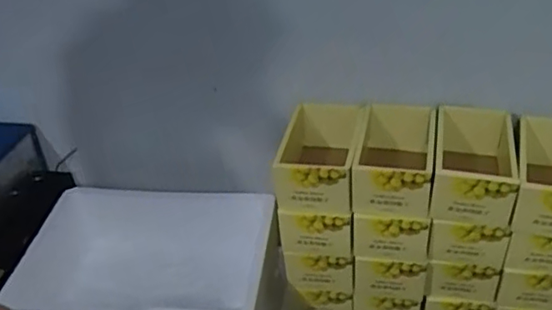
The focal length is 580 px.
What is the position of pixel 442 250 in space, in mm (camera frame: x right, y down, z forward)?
(317, 182, 1106)

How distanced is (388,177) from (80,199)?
844 mm

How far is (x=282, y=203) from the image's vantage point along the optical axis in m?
1.111

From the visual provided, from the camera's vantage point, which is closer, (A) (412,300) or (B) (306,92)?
(A) (412,300)

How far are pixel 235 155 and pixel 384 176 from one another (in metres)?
0.651

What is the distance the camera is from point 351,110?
3.912 feet

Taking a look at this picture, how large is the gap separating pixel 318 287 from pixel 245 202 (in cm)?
34.6

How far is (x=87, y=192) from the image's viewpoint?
1475 millimetres

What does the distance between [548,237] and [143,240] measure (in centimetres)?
102.1

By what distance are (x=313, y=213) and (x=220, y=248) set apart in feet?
1.871

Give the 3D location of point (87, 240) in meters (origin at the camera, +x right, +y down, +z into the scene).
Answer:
(-0.509, 0.232, 1.572)

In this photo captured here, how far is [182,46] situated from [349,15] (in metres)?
0.328

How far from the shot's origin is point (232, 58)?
3.927 feet

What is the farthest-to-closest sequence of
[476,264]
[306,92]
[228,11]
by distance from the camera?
1. [306,92]
2. [476,264]
3. [228,11]

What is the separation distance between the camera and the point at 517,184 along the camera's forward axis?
3.189 ft

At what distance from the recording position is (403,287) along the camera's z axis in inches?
45.72

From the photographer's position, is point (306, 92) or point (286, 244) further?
point (306, 92)

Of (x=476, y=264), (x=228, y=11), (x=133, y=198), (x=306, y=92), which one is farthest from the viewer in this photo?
(x=133, y=198)

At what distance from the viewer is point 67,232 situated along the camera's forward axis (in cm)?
154.5

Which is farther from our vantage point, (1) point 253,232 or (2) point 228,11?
(1) point 253,232

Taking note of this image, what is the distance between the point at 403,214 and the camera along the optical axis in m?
1.058

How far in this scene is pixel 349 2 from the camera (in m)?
1.093

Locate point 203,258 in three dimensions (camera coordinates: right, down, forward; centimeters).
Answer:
(-20.4, 29.1, 162.6)
